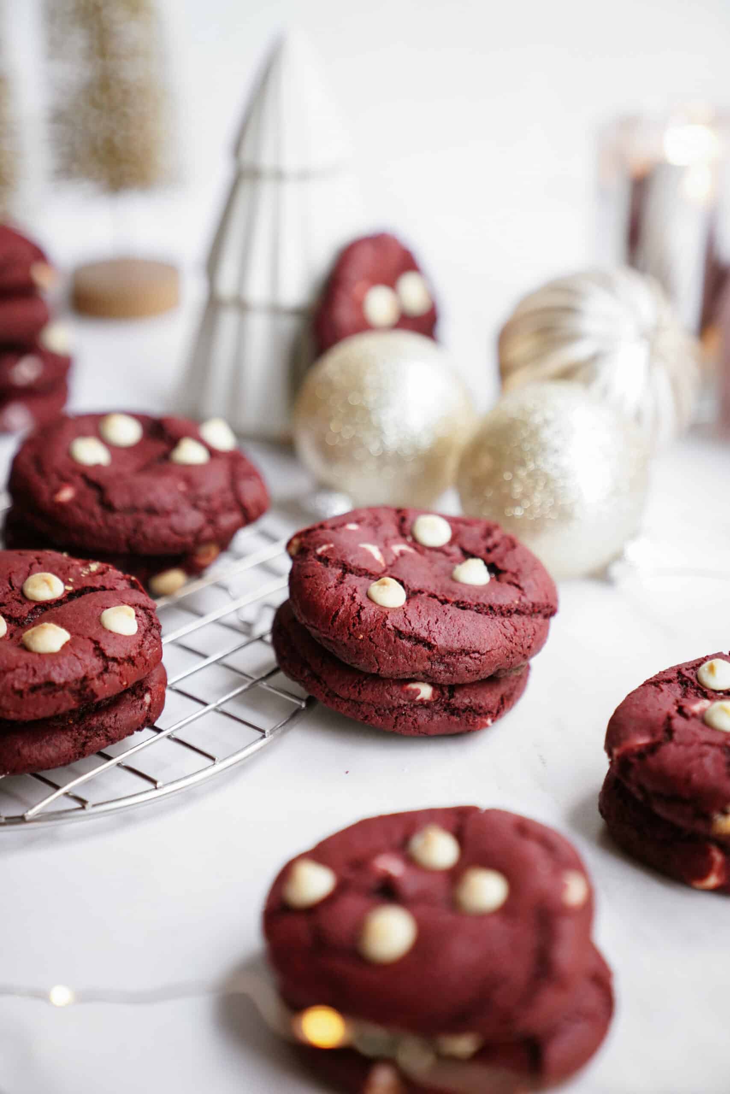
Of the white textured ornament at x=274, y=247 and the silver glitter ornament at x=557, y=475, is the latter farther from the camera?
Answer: no
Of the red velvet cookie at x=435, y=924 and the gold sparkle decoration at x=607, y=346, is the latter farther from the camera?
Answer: yes
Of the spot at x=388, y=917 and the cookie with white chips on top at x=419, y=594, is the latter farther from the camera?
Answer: yes
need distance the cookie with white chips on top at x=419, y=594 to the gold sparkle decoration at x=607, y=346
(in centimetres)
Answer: Close to 15.2 centimetres.
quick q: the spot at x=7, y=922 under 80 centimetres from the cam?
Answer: yes
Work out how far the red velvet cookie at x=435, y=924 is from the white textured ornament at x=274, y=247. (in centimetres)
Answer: Straight line: 30.5 centimetres.
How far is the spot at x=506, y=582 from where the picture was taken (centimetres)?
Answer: I'd estimate 47.0 centimetres.
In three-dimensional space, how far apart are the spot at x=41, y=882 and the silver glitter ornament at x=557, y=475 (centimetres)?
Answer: 20.2 centimetres
